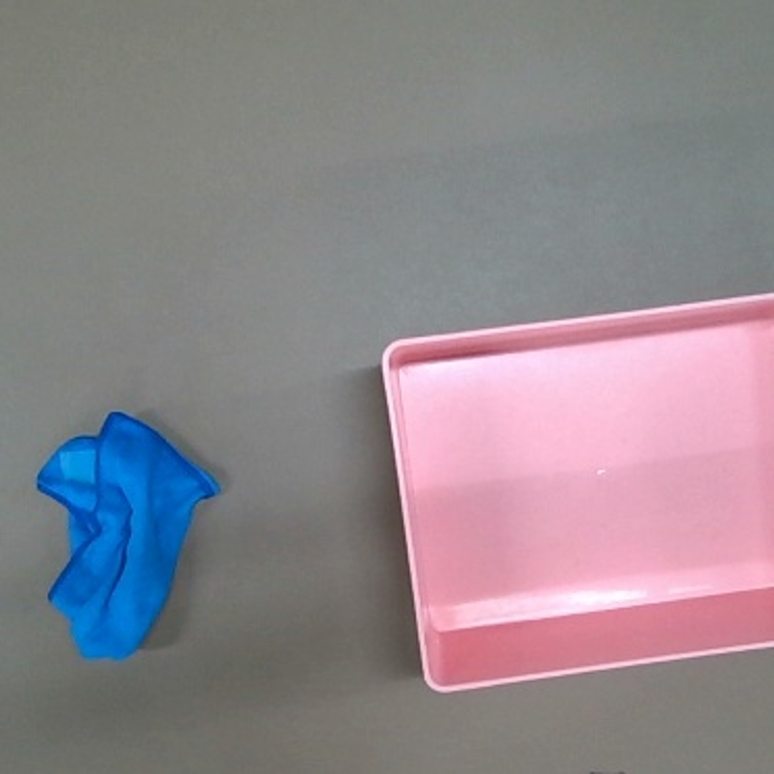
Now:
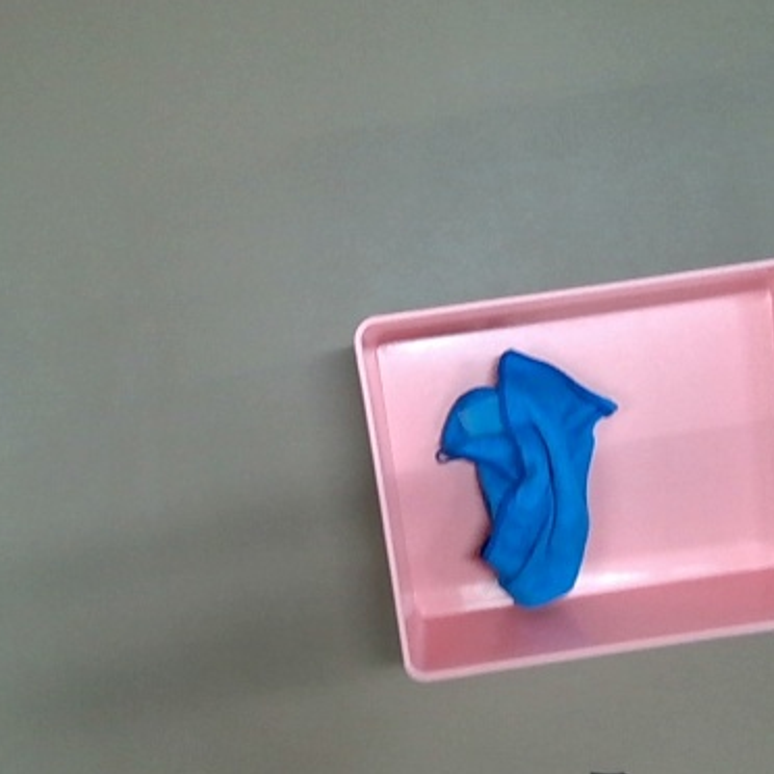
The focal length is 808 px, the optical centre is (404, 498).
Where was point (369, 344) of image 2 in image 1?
[394, 365]
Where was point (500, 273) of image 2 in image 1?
[519, 299]
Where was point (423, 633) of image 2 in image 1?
[441, 647]
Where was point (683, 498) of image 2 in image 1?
[693, 518]
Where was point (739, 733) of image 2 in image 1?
[745, 747]
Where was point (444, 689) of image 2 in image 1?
[460, 701]
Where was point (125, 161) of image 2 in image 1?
[160, 186]
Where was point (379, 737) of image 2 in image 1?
[395, 748]
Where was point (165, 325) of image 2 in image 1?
[195, 344]
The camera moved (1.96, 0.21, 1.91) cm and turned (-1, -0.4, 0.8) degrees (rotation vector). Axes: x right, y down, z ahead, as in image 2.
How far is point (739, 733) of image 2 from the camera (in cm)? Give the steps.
Match in image 1: (745, 747)
Lens distortion: small
With the camera's turn undone = (745, 747) rotated by (1, 0.4, -0.8) degrees = (753, 728)
Shift in x = 753 - 739 = 14 px
Pixels from centre = 753 - 404 = 349 px
Depth = (focal length * move right - pixels from centre * move ahead) / shift = (808 * 1.96 - 349 * 1.91) / 14 = (1583.68 - 666.59) / 14 = 917.09 / 14 = 65.5 cm
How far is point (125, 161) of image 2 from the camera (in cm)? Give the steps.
Match in image 1: (160, 186)
Lens distortion: small
With the camera's turn undone = (160, 186) rotated by (1, 0.4, -0.8) degrees = (160, 174)
Shift in x = 160 - 125 = 35 px
Pixels from centre = 160 - 404 = -244 px
Depth = (focal length * move right - pixels from centre * move ahead) / shift = (808 * 1.96 - (-244) * 1.91) / 35 = (1583.68 - (-466.04)) / 35 = 2049.72 / 35 = 58.6 cm
